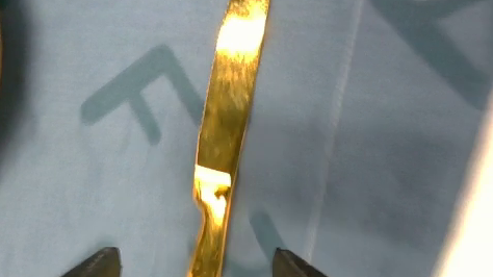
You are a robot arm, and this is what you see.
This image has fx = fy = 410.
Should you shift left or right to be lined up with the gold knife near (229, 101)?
The gold knife near (229, 101)? right.
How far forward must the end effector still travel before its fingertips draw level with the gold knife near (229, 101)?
58 millimeters.
